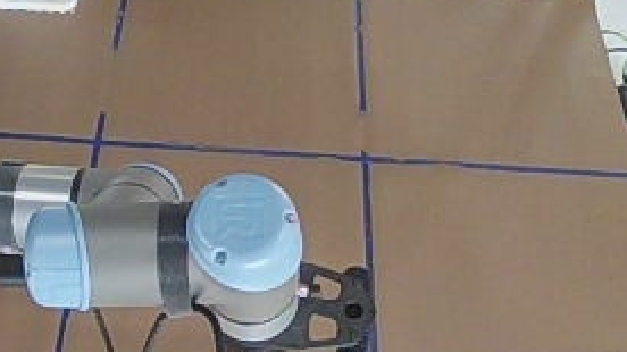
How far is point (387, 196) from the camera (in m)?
1.198
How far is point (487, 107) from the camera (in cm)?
129.6
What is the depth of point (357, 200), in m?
1.197
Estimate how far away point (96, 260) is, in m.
0.575
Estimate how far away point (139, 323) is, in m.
1.086
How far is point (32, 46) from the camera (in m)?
1.362
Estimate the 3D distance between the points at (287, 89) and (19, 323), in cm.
54.1
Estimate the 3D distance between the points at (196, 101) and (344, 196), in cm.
27.5
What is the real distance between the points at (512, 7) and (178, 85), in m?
0.586
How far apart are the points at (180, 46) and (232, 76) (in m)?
0.103
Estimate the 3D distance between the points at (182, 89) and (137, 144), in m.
0.124
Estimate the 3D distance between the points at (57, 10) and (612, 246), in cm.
92.6
